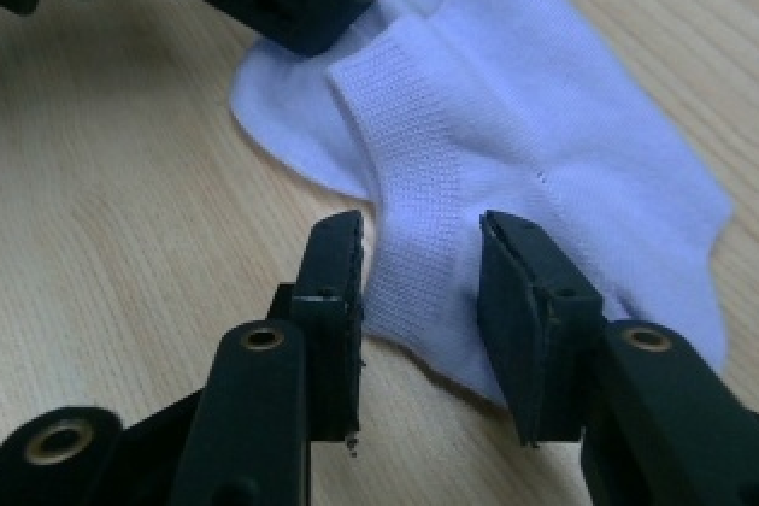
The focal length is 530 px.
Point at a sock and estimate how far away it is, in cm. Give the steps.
Pixel: (473, 109)
Edge pixels: (371, 277), (653, 106)
Span in the image = √((653 − 371)² + (277 − 106)²) = 330 px
True span ≈ 6.4 cm
Depth = focal length × true span ÷ span in the image = 530 × 6.4 ÷ 330 = 10.3 cm
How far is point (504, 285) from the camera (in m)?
0.080
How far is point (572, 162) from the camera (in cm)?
9.8
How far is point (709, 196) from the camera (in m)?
0.105
